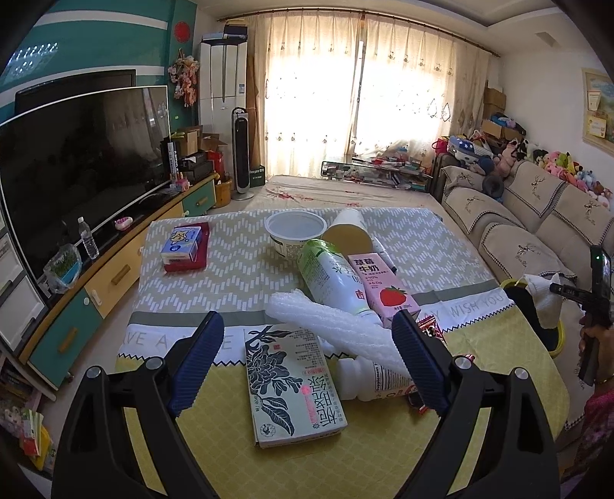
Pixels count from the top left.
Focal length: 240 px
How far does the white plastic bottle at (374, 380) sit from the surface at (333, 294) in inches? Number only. 4.0
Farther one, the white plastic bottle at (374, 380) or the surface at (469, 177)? surface at (469, 177)
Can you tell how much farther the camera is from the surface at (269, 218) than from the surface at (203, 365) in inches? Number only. 11.4
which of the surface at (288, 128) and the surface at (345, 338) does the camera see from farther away surface at (288, 128)
